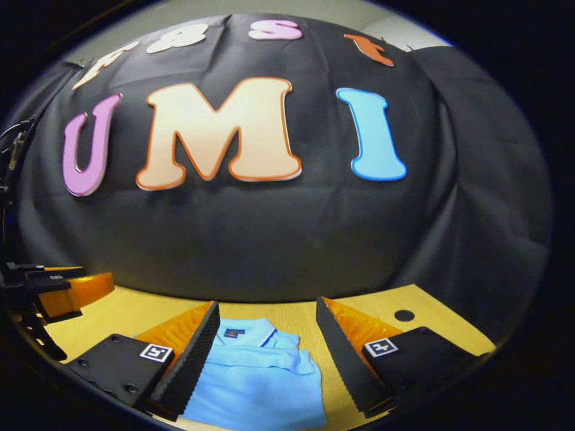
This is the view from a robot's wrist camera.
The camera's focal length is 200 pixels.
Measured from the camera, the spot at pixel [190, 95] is 0.321 meters away.
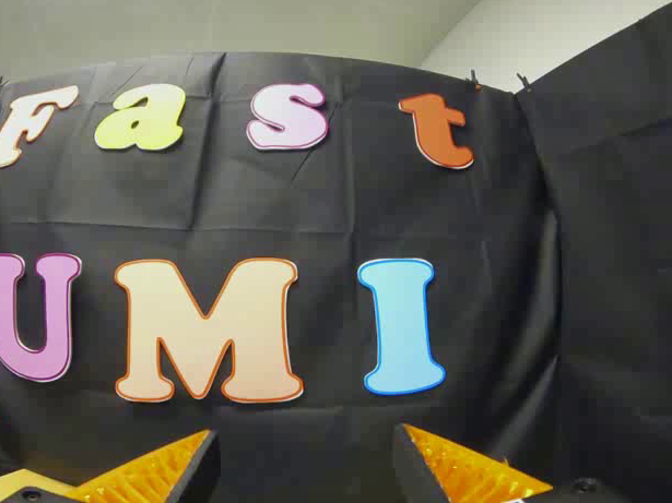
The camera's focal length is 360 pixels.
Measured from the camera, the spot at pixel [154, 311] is 0.574 meters away.
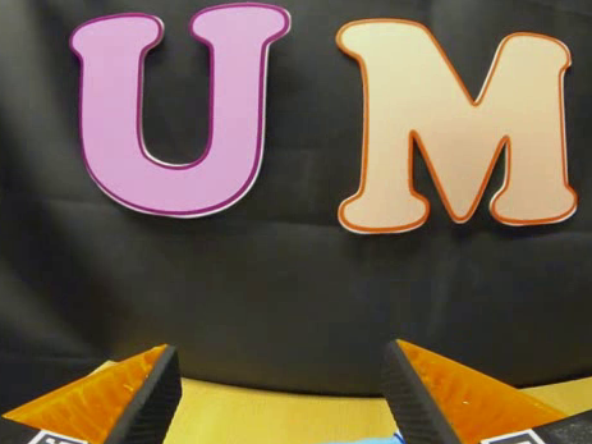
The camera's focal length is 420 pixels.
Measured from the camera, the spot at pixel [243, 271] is 0.551 meters away.
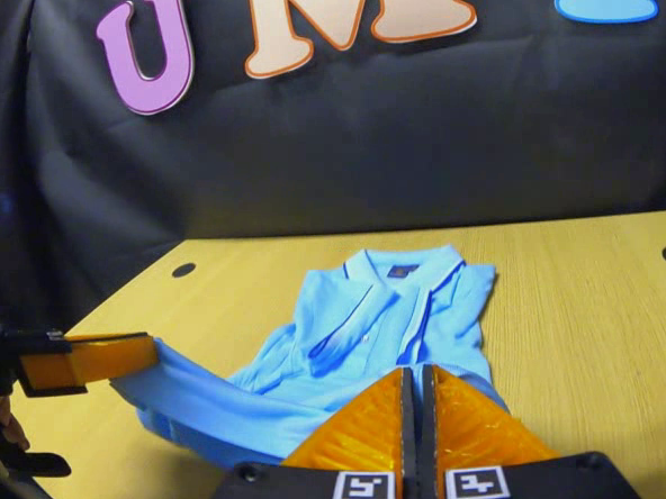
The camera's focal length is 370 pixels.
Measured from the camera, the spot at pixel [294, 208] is 0.629 meters away.
